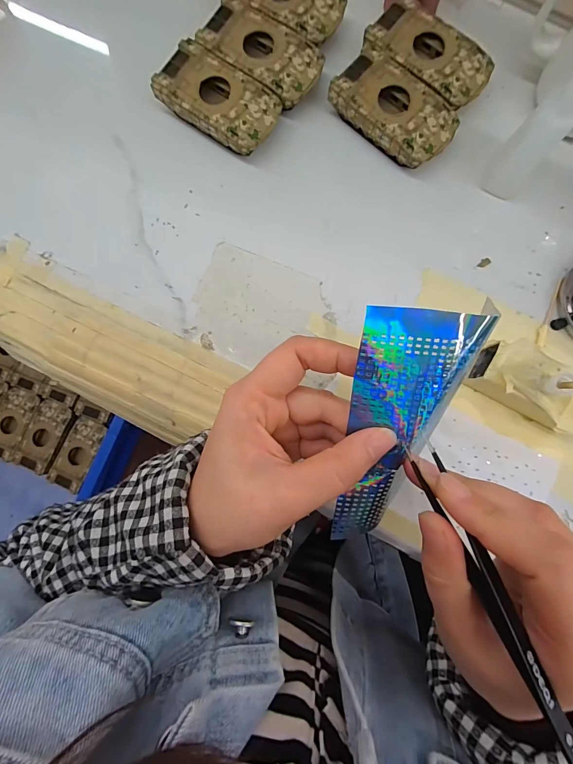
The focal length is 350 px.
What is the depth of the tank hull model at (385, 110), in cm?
27.6
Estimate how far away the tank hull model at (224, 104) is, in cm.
28.0
